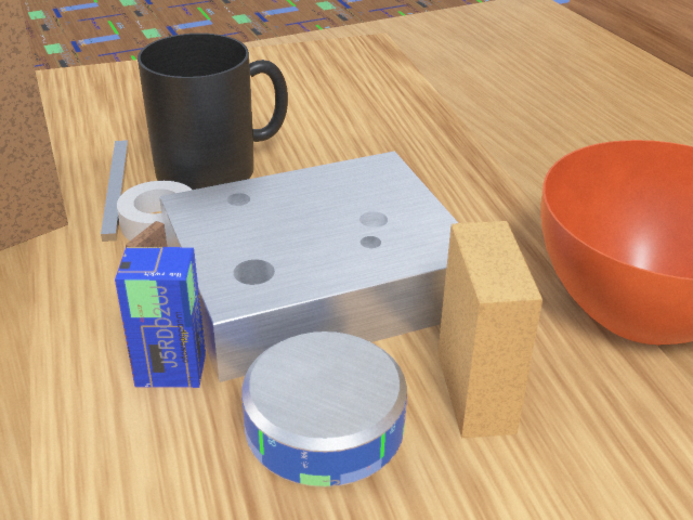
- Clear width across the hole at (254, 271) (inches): 0.9in
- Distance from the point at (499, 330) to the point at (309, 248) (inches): 5.9in
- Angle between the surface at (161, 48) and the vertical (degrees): 0°
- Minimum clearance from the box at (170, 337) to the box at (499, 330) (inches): 5.4in
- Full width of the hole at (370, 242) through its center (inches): 0.5in
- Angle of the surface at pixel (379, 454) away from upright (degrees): 0°
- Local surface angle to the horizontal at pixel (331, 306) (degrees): 90°
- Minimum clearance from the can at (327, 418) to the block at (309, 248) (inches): 0.4in
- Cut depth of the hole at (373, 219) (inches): 0.2in
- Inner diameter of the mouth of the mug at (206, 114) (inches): 3.0in
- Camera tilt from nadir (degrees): 53°
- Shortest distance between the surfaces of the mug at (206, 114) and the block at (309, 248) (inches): 2.2in
